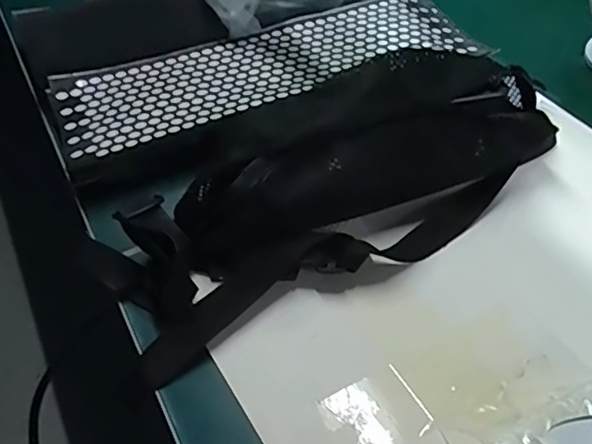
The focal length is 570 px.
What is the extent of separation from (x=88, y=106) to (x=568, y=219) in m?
0.393

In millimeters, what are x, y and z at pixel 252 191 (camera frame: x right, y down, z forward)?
(-27, -18, 355)

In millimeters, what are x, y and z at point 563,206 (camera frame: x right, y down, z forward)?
(193, -11, 402)

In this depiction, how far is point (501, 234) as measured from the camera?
0.388 meters

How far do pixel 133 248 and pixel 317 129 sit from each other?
15.3cm

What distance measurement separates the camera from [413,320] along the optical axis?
0.346 metres

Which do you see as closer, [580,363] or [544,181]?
[580,363]

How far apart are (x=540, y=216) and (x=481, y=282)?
0.076 metres

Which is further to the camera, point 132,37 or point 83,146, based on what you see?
point 132,37

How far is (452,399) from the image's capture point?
1.001 feet

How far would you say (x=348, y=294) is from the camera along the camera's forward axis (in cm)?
36.5

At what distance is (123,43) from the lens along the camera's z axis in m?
0.616

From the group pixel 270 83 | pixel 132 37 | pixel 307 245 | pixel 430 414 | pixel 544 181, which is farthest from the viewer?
pixel 132 37

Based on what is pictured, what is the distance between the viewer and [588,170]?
42.2 cm

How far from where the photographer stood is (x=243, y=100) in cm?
48.5

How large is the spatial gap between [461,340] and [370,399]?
0.068 m

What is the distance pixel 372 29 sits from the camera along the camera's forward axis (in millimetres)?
551

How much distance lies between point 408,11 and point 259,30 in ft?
0.489

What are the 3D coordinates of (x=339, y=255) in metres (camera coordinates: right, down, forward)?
(0.028, 0.023, 0.369)

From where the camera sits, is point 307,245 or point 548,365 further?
point 307,245

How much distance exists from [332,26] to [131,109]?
0.209 meters

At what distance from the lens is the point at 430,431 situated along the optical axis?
0.294 m

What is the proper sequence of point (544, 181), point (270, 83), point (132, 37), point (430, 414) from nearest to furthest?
point (430, 414), point (544, 181), point (270, 83), point (132, 37)
